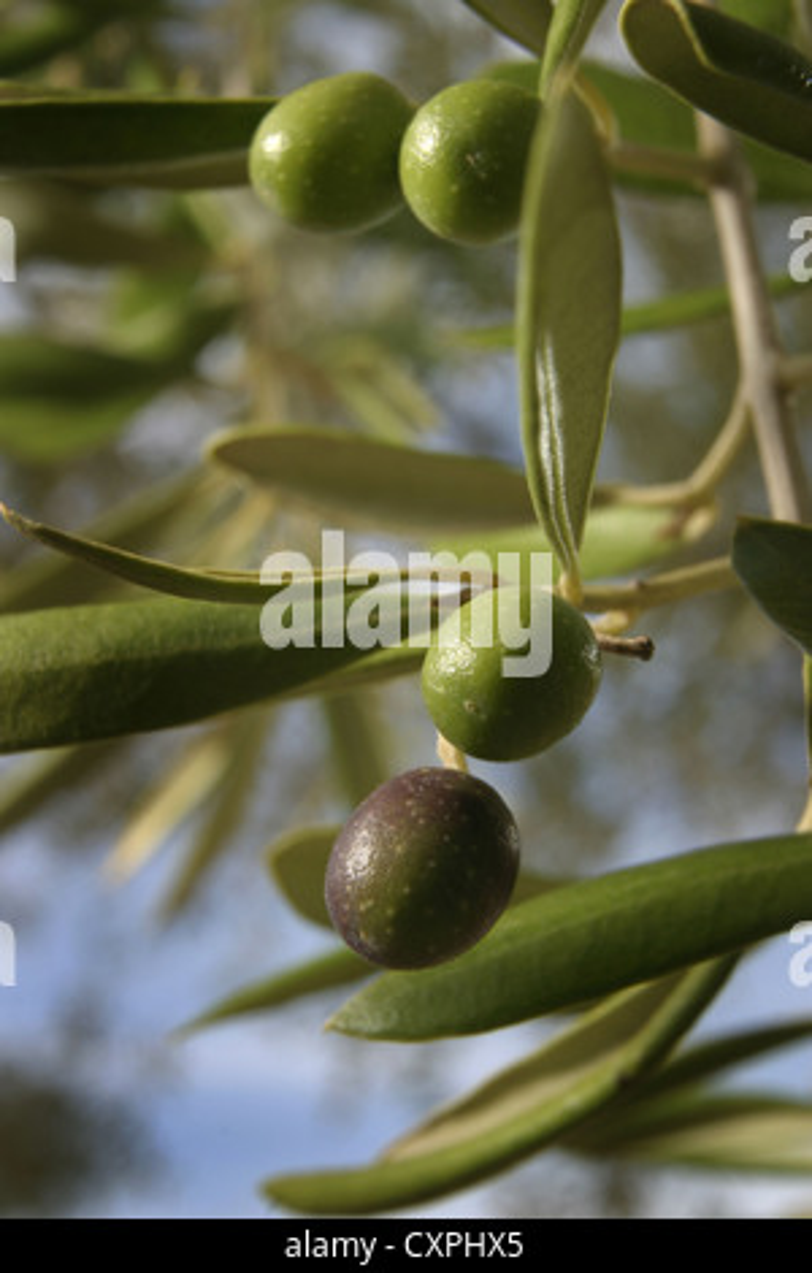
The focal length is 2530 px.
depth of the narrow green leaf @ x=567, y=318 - 23.2 centimetres
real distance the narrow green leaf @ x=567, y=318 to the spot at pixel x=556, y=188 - 2.0 centimetres
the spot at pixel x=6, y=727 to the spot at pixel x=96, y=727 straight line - 0.9 centimetres
